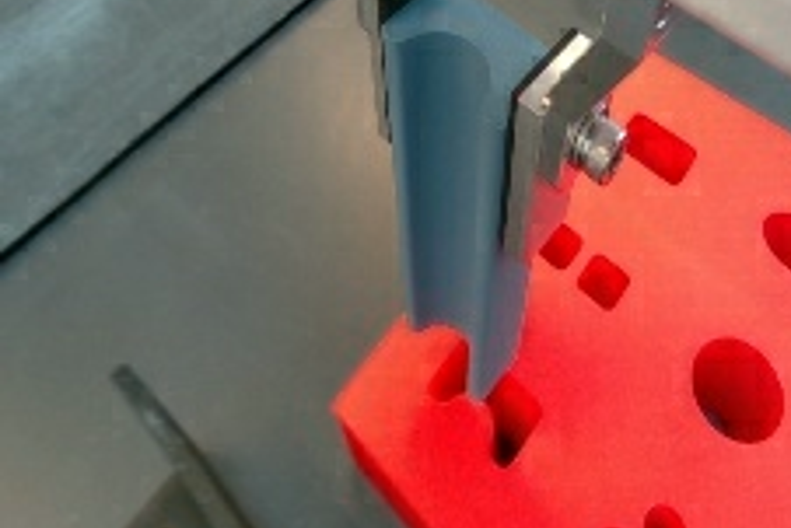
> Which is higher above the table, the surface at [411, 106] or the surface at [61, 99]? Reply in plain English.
Of the surface at [411, 106] and the surface at [61, 99], the surface at [411, 106] is higher.
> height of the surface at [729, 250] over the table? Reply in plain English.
Relative to the table, the height of the surface at [729, 250] is 0.049 metres.
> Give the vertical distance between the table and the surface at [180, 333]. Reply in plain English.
Measured up from the table, the surface at [180, 333] is at 0.000 metres.
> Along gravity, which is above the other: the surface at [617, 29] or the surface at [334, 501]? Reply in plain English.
Of the surface at [617, 29] and the surface at [334, 501], the surface at [617, 29] is higher.
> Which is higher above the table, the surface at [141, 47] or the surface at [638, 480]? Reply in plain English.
The one that's higher is the surface at [638, 480].
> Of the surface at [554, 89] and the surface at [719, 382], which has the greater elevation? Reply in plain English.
Of the surface at [554, 89] and the surface at [719, 382], the surface at [554, 89] is higher.
